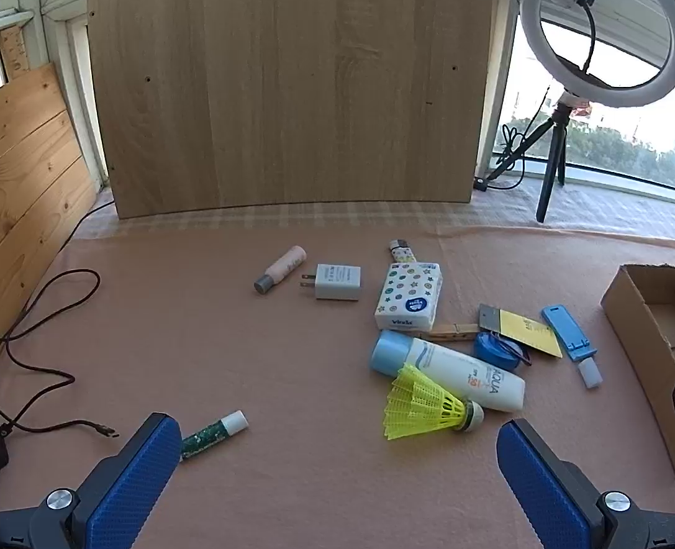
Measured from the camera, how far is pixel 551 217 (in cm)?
55.6

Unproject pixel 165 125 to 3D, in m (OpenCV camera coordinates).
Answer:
(-0.237, -0.211, 0.466)

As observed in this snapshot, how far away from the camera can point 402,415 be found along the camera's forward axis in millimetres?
275

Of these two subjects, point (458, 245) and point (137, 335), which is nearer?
point (137, 335)

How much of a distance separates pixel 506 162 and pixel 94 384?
26.57 inches

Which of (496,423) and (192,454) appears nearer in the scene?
(192,454)

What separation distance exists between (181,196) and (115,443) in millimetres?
369

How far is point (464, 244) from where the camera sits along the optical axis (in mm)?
485

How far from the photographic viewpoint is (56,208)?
1.543 feet

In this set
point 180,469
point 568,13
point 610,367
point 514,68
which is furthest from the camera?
point 514,68

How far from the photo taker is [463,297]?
411mm

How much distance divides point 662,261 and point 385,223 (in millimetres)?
500

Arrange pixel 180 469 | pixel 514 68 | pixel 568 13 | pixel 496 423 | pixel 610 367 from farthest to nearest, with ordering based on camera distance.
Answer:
pixel 514 68, pixel 568 13, pixel 610 367, pixel 496 423, pixel 180 469

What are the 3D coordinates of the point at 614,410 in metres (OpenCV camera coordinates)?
(0.283, 0.132, 0.296)

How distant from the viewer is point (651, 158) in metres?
0.66

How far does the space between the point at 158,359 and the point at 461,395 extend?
0.29m

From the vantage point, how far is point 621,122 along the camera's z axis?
611 mm

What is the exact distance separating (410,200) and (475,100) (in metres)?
0.18

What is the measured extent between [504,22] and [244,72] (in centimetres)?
38.9

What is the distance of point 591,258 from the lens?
0.48 meters

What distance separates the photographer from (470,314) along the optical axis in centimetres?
39.3

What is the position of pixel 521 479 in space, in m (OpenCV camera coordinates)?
(0.050, 0.055, 0.084)

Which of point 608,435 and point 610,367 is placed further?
point 610,367
